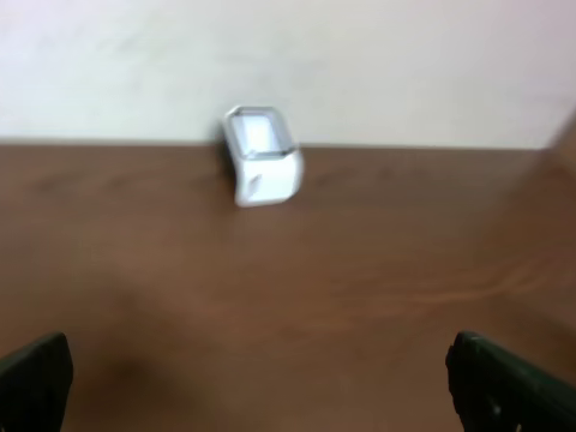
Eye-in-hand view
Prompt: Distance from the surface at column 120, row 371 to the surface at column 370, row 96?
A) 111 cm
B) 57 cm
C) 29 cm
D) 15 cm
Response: B)

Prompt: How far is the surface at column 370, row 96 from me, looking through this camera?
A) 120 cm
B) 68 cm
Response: B)

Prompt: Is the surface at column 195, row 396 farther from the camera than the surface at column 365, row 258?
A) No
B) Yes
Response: A)

